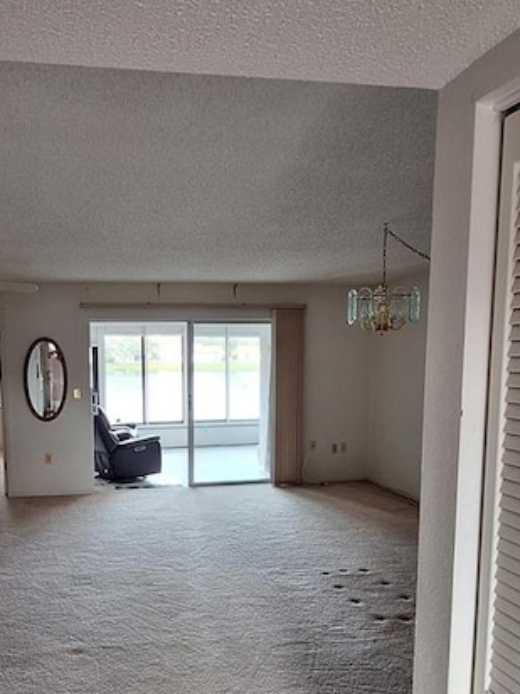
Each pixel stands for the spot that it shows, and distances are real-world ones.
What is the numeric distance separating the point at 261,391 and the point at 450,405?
6189 mm

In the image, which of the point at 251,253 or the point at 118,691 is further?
the point at 251,253

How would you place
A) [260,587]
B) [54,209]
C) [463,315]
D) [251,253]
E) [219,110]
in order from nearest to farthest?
[463,315] → [219,110] → [54,209] → [260,587] → [251,253]

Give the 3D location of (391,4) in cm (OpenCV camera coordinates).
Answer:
(18, -51, 98)

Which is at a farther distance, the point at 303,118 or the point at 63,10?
the point at 303,118

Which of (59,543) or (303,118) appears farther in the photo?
(59,543)

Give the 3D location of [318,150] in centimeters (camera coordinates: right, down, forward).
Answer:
(19, -72, 233)

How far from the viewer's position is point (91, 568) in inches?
147

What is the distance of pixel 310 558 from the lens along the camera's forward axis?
4.23m

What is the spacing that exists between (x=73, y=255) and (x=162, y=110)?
258 centimetres

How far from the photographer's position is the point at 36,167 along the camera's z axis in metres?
2.28

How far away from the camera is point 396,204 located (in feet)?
10.5

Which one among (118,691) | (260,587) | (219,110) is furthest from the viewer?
(260,587)

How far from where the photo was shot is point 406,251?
4654 mm

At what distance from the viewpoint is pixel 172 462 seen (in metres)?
7.52

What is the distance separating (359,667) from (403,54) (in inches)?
107

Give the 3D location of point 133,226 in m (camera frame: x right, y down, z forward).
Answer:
(-0.78, -0.69, 3.36)

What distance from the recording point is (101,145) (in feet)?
6.94

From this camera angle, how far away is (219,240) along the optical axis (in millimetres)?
3865

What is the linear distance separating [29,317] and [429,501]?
5095 mm

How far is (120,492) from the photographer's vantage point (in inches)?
224

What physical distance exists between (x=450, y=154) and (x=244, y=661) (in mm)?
2532

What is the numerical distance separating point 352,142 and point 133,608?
2742mm
